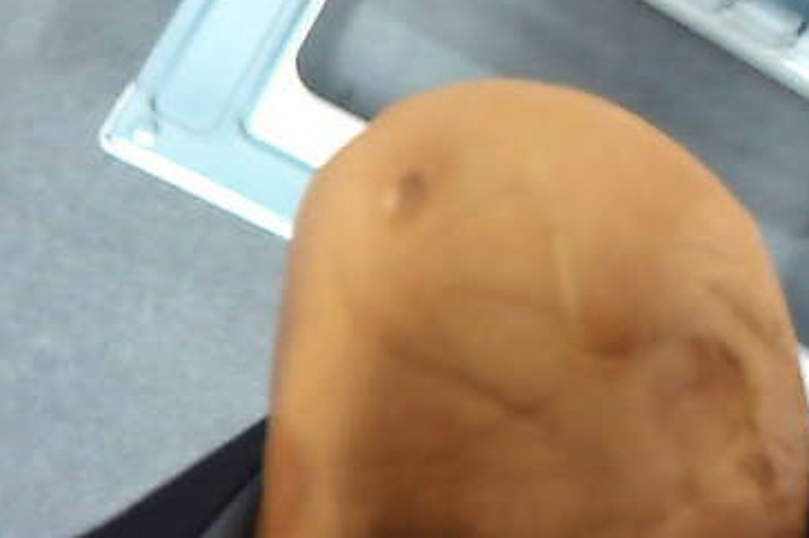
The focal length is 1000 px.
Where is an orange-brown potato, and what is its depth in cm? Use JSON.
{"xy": [538, 459], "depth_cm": 8.3}
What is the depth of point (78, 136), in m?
0.307
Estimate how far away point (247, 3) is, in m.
0.288
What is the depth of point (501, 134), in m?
0.094
